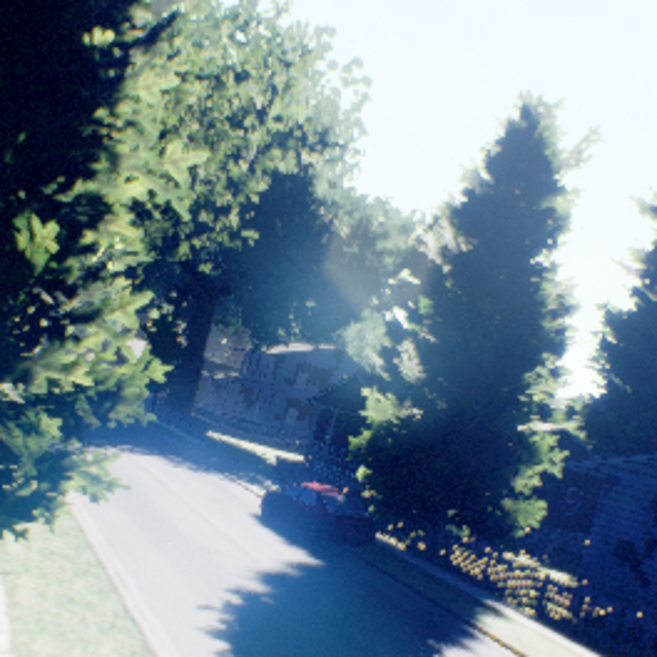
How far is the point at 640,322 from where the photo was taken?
50657 millimetres

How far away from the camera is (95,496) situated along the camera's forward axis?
35.7 feet

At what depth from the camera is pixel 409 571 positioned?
23.0 m

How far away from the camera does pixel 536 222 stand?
26.5m

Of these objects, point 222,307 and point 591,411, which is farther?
point 222,307

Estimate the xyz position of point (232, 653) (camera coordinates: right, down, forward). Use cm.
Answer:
(-148, 503, 1172)

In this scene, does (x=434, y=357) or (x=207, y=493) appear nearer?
(x=434, y=357)

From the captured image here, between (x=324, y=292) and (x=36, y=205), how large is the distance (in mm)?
50883

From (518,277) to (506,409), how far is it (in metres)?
4.16

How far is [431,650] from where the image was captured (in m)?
15.1

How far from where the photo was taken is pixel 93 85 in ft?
35.0

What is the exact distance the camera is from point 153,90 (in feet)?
37.9

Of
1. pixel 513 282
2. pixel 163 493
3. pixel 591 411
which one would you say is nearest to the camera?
pixel 163 493

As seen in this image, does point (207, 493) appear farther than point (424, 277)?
No

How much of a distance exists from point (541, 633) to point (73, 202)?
594 inches

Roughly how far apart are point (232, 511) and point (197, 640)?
45.7ft

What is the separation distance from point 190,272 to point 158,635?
166 feet

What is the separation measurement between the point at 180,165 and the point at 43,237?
11.5 ft

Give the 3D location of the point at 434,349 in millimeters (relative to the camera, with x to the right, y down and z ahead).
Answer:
(3408, 821, 26310)

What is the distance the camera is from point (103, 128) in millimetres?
10655

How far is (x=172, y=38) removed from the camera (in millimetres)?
11588

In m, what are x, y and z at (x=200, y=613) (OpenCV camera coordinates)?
(-2.24, 5.00, 13.32)

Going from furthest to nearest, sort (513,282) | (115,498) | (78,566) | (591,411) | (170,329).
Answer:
(170,329)
(591,411)
(513,282)
(115,498)
(78,566)
